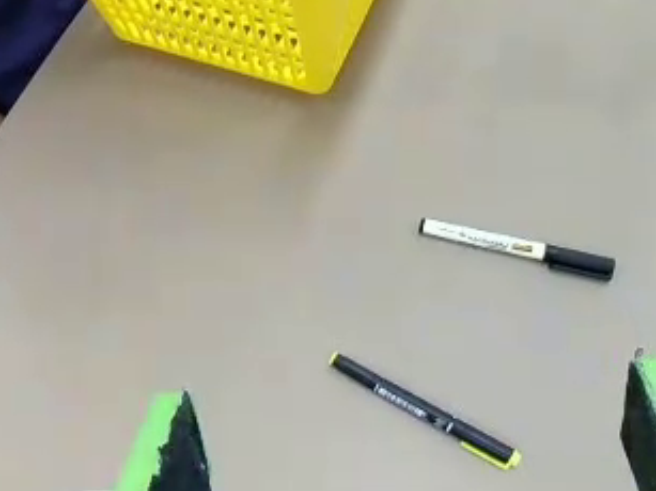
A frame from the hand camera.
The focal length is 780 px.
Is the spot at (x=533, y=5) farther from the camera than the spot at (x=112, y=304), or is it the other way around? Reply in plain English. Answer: Looks like the spot at (x=533, y=5).
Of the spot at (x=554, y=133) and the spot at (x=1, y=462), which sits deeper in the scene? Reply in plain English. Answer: the spot at (x=554, y=133)
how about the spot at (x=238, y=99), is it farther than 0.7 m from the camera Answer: No.
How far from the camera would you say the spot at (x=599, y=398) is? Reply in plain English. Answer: That's 0.478 m.
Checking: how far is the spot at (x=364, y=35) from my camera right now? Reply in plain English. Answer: About 0.608 m from the camera.
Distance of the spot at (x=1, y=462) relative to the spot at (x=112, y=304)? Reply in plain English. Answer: Close to 0.134 m.
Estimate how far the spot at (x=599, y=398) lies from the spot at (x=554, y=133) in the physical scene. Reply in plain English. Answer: I get 0.204 m.
